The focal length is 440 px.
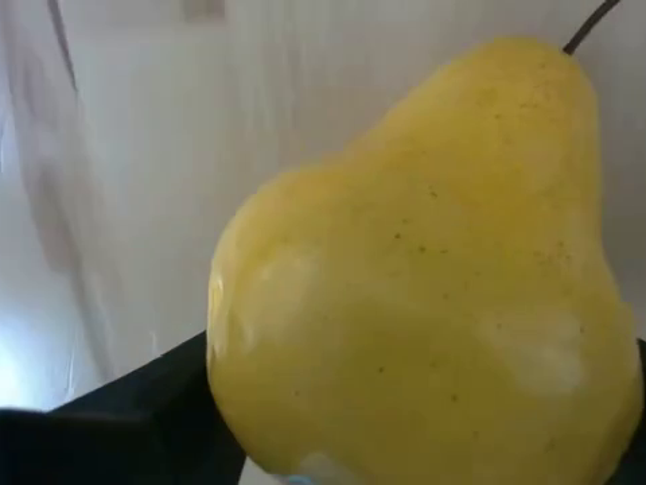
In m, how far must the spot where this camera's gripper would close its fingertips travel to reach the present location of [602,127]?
0.078

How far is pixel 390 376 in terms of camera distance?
0.059m

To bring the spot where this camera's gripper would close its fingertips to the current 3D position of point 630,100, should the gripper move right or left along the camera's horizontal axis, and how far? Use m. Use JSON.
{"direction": "right", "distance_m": 0.064}

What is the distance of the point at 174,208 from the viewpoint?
0.485 feet

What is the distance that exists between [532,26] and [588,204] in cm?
6.8

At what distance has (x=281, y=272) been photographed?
0.065 meters

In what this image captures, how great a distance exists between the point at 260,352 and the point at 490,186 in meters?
0.043

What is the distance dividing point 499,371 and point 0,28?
0.561 ft

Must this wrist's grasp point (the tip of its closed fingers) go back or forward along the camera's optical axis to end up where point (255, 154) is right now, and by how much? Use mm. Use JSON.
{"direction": "forward", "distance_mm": 30}

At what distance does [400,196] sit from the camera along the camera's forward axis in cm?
6.6

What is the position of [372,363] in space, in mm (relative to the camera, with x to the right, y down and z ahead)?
(7, 17, 60)

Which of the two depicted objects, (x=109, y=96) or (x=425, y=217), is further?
(x=109, y=96)

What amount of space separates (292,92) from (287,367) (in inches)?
3.65

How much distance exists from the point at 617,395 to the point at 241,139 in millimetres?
117

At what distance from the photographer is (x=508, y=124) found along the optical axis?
0.071m

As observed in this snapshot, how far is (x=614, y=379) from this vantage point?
0.059 meters

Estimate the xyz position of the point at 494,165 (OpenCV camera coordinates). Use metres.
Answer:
(0.028, -0.013, 0.068)

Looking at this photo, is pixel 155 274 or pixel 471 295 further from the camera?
pixel 155 274

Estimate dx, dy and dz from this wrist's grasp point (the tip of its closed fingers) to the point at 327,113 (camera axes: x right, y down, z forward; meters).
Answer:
(-0.020, -0.058, 0.023)

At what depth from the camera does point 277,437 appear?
6.4 cm

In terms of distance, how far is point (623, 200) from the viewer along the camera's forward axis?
4.69 inches

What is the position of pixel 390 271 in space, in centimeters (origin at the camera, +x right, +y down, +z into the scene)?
(1.0, 0.4, 6.1)

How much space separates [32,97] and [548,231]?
6.21 inches

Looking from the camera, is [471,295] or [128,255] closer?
[471,295]

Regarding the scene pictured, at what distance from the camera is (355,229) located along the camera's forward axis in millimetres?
64
